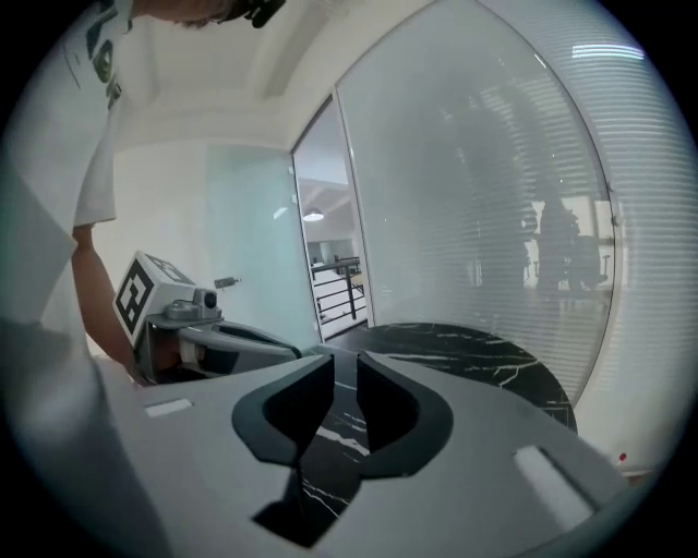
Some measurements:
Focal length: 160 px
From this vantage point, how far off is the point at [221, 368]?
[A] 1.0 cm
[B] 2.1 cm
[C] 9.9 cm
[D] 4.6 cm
C
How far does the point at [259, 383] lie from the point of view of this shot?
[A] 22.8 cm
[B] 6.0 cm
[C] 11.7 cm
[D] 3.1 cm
B
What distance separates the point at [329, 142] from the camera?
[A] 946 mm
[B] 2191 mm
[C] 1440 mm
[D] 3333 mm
C
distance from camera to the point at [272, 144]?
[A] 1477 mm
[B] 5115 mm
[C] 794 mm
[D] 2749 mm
A
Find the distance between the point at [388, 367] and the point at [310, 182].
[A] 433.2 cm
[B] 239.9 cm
B
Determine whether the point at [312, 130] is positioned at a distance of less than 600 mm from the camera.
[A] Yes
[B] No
B
